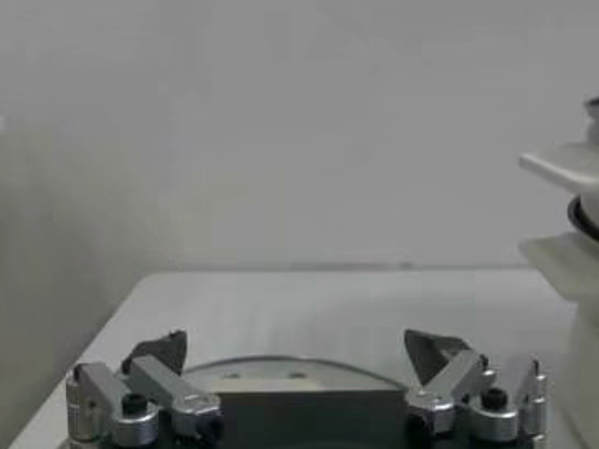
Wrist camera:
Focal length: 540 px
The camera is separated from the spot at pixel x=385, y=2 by 59 cm.
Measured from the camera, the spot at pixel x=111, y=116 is 64 cm away.
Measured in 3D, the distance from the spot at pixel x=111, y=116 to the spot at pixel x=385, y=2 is 34 cm.
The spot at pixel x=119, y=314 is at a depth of 57 cm.
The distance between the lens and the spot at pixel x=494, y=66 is 61 cm.
